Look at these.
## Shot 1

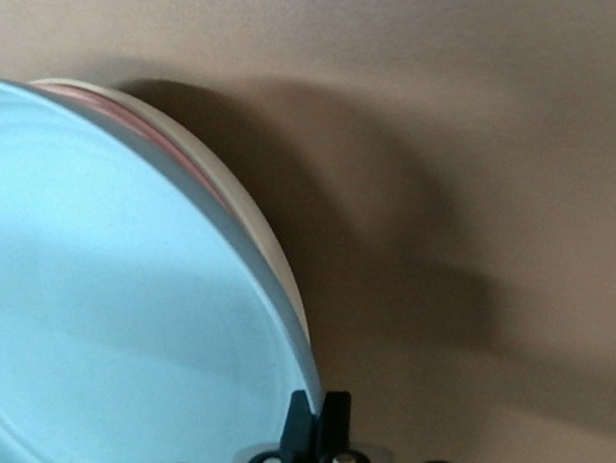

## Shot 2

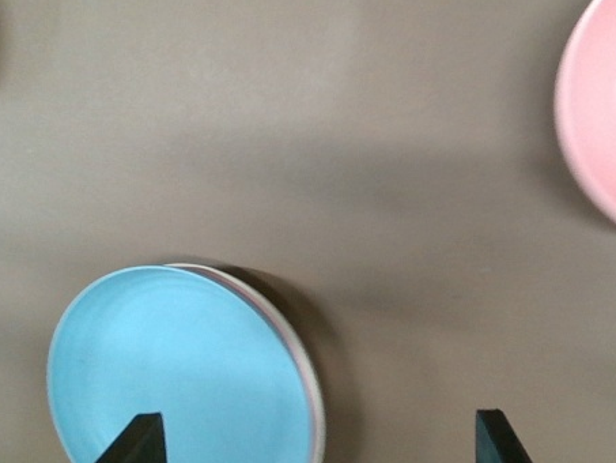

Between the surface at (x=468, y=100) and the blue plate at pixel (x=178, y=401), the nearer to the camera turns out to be the surface at (x=468, y=100).
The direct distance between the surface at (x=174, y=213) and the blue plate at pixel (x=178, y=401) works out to 0.135 metres.
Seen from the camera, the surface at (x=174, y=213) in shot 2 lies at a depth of 0.393 metres.
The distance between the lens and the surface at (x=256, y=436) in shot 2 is 0.362 metres.
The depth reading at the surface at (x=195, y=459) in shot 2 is 0.388 metres.
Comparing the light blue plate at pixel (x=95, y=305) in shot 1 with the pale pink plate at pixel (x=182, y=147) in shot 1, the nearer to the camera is the pale pink plate.
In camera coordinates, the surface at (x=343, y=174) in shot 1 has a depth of 0.172 metres.
